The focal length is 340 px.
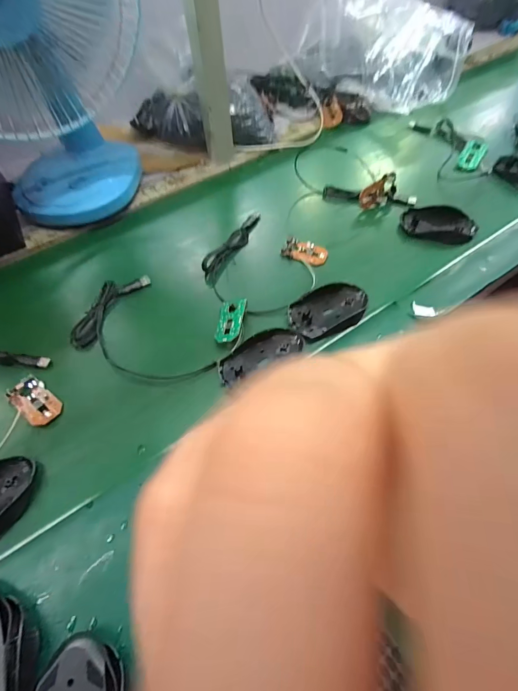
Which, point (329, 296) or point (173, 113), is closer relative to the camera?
point (329, 296)

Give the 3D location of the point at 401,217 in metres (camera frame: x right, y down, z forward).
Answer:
(0.233, -0.210, 0.554)

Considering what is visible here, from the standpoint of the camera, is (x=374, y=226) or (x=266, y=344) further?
(x=374, y=226)

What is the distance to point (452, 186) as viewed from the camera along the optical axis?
620 mm

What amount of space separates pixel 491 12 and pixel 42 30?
124.5 centimetres

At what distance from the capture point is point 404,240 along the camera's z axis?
0.546 m

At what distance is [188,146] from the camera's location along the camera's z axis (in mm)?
665

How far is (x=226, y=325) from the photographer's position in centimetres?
44.5

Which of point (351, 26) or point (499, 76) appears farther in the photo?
point (499, 76)

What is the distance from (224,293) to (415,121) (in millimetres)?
539

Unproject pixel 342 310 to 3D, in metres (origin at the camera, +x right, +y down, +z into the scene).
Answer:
(0.114, -0.047, 0.465)

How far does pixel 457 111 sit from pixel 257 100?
100.9 centimetres

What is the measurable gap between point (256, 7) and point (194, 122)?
0.355 metres

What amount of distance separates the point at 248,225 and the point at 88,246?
0.272 metres

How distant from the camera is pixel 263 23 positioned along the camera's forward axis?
0.756 m

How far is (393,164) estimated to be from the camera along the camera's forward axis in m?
0.703

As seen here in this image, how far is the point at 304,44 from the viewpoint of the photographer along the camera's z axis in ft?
2.637

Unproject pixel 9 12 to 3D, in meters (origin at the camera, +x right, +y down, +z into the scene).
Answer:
(-0.253, -0.338, 0.344)

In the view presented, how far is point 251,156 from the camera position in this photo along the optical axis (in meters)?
0.694

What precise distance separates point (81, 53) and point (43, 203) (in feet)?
0.708

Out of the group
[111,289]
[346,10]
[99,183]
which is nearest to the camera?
[111,289]

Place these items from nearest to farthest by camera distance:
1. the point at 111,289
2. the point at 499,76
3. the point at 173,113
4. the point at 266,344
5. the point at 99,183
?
the point at 266,344, the point at 111,289, the point at 99,183, the point at 173,113, the point at 499,76

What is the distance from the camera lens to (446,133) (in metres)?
0.690
